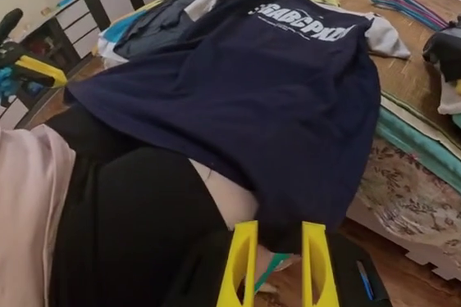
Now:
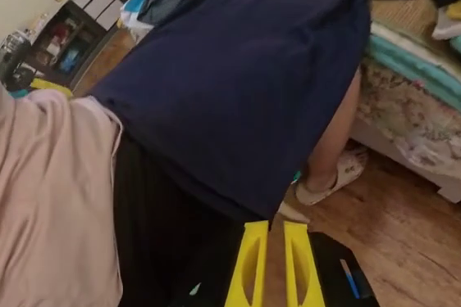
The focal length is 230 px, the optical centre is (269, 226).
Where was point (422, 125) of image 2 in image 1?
[407, 197]
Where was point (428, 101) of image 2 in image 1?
[418, 174]
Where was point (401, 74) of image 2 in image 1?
[396, 146]
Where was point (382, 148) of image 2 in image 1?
[356, 215]
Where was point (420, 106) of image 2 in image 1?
[408, 178]
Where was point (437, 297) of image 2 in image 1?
out of view
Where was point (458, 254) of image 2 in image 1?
out of view
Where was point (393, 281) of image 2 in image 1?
out of view
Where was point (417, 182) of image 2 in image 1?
[385, 247]
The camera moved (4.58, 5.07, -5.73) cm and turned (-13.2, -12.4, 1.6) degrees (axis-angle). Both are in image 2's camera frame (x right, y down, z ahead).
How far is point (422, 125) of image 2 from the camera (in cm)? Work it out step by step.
Same point in image 1: (407, 197)
Lens distortion: too large to triangulate
Depth by eye ≈ 37.2 cm
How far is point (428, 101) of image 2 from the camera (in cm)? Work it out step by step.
Same point in image 1: (418, 174)
Lens distortion: too large to triangulate
Depth by eye ≈ 31.0 cm
